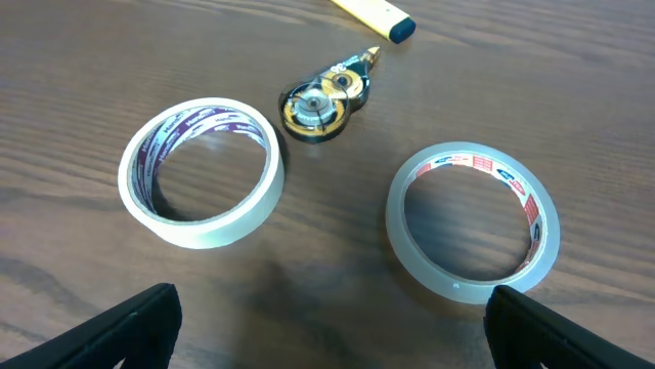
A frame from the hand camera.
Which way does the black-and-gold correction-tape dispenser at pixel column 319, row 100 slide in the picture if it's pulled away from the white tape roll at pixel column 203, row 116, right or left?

right

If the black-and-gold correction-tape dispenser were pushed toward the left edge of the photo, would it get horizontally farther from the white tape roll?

no

